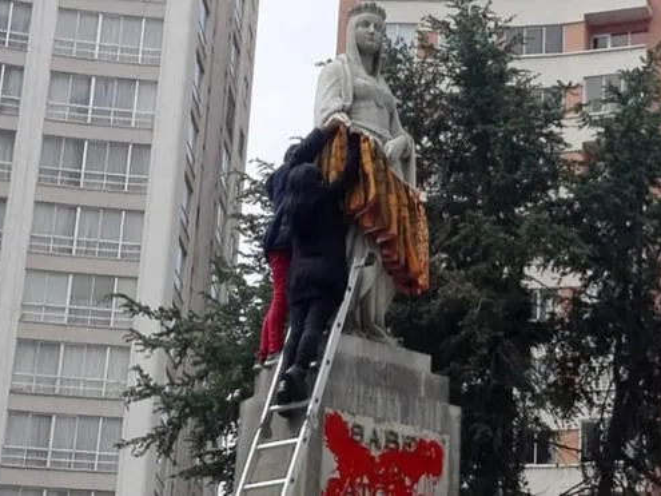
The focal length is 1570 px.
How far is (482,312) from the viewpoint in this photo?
20816 mm

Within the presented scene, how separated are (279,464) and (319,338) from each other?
90 centimetres

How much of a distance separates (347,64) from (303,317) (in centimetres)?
201

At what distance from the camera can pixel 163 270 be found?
4573 centimetres

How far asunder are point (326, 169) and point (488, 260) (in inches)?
433

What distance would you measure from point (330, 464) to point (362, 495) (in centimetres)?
35

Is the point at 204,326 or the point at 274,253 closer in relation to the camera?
the point at 274,253

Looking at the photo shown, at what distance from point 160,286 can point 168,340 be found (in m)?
22.1

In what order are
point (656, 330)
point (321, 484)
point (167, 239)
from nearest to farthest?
point (321, 484) < point (656, 330) < point (167, 239)

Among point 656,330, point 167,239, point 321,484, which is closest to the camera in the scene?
point 321,484

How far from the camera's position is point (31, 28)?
158ft

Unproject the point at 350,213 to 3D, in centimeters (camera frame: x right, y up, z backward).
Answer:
(14, 24, -1092)

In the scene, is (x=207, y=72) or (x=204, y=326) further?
(x=207, y=72)

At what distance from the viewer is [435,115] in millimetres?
23979

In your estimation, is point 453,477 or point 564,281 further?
point 564,281

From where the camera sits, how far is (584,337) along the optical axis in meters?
22.8

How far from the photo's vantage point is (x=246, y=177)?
2466 centimetres

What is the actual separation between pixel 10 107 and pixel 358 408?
38425mm

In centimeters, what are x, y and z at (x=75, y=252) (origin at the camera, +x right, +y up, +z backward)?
(-747, -12, -4596)

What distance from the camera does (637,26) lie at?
4416 cm

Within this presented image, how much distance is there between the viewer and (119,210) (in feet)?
153

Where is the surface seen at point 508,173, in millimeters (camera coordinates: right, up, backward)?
(2613, 1100, -22995)

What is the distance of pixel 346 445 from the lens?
10.3 m
